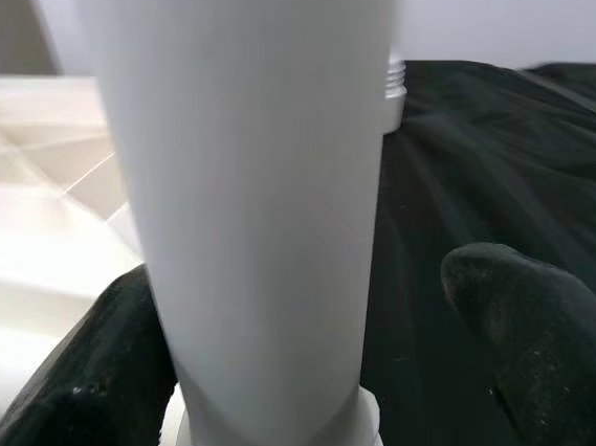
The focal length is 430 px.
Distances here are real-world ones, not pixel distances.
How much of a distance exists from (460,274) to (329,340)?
39 mm

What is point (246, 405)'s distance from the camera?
67mm

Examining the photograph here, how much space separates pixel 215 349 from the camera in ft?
0.208

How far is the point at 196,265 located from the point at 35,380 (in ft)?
0.094

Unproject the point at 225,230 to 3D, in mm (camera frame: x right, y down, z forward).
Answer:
(-9, 1, 55)

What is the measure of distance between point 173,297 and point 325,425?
0.035m

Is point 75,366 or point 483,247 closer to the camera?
point 75,366

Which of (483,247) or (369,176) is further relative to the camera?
(483,247)

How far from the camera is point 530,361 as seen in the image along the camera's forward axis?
0.067m

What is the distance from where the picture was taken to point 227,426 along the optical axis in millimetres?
70

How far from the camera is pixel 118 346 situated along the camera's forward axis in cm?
6.2

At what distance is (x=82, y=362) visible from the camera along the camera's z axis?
0.060 meters

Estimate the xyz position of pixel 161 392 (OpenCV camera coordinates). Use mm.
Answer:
(-22, 27, 67)

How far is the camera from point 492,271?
83mm

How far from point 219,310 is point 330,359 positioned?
21 mm

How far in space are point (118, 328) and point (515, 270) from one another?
7.0cm

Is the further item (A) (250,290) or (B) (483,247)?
(B) (483,247)

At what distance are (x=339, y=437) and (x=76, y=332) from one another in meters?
0.049

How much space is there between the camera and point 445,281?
9.7 cm

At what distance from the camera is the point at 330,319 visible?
6.6 cm

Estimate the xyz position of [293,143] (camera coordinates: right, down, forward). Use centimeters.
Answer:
(-0.1, -1.0, 5.3)
